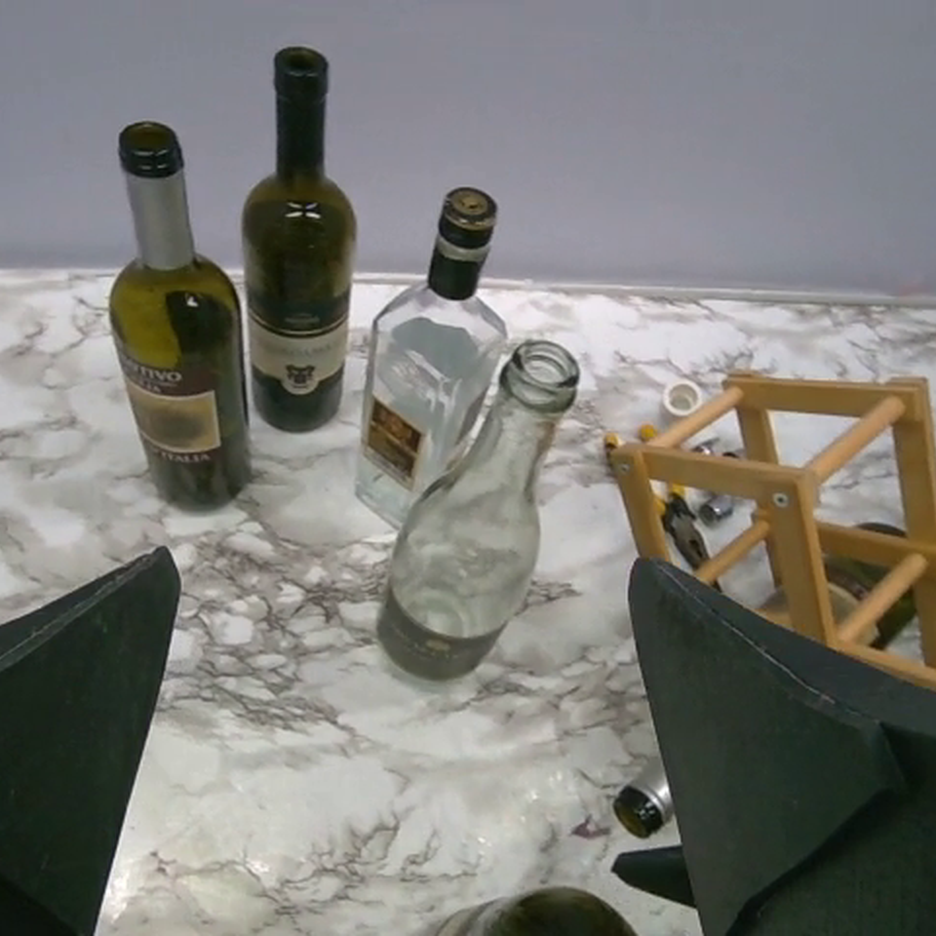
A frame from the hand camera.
Query: To reach the label, which way would the rack at (927, 566) need to slide across the image, right or left?
A) left
B) right
Result: A
Query: Determine whether a 10 centimeters forward translation of the gripper leaves the fingertips short of the point level with the rack at (927, 566).
A) Yes
B) No
Result: A
Query: To get the rack at (927, 566) to the label, which way does it have to go in the frame: down or up?
A) down
B) up
Result: B
